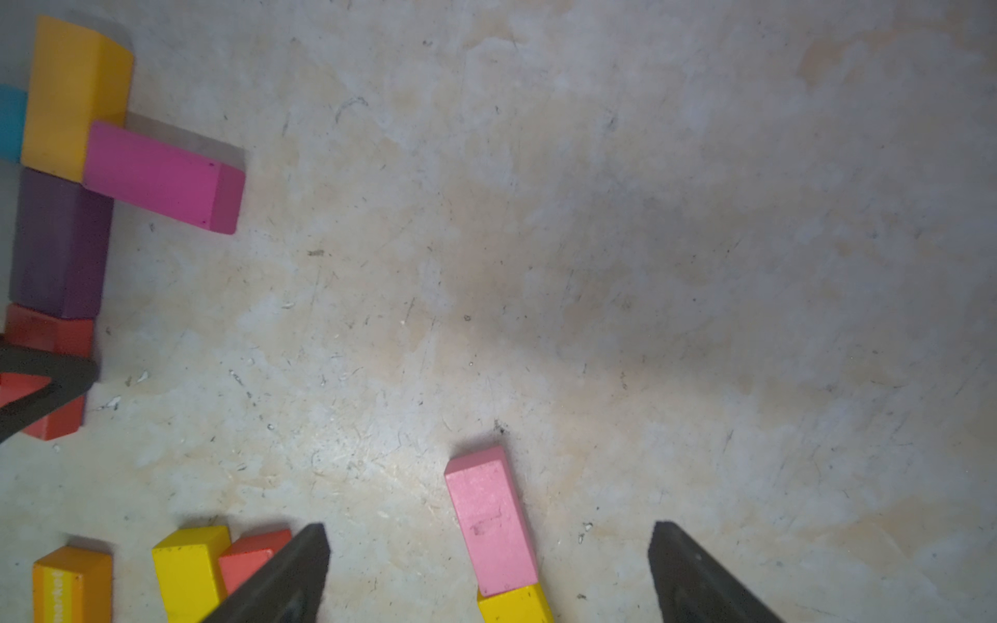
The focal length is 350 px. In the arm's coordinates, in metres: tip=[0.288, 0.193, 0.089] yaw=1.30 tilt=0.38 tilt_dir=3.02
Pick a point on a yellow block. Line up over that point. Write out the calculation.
Yellow block: at (81, 66)
Spot straight below the gripper: (504, 422)
Error right in the picture ≈ -0.175 m
Error up in the picture ≈ 0.143 m
Picture right, in the arm's axes = (cos(yaw), sin(yaw)) = (cos(1.30), sin(1.30)) = (0.267, 0.964)
Picture up, in the arm's axes = (-sin(yaw), cos(yaw)) = (-0.964, 0.267)
Move = error right * picture right + error up * picture up = -0.175 * (0.267, 0.964) + 0.143 * (-0.964, 0.267) = (-0.185, -0.131) m
New position = tip + move = (0.288, 0.193) + (-0.185, -0.131) = (0.103, 0.062) m
Length of the move = sqrt((-0.185)^2 + (-0.131)^2) = 0.227 m
Already lined up (within 0.02 m)? 0.227 >= 0.02, so no
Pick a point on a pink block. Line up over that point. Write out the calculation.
Pink block: at (136, 170)
Spot straight below the gripper: (504, 422)
Error right in the picture ≈ -0.157 m
Error up in the picture ≈ 0.107 m
Picture right, in the arm's axes = (cos(yaw), sin(yaw)) = (cos(1.30), sin(1.30)) = (0.267, 0.964)
Picture up, in the arm's axes = (-sin(yaw), cos(yaw)) = (-0.964, 0.267)
Move = error right * picture right + error up * picture up = -0.157 * (0.267, 0.964) + 0.107 * (-0.964, 0.267) = (-0.145, -0.123) m
New position = tip + move = (0.288, 0.193) + (-0.145, -0.123) = (0.143, 0.070) m
Length of the move = sqrt((-0.145)^2 + (-0.123)^2) = 0.190 m
Already lined up (within 0.02 m)? 0.190 >= 0.02, so no
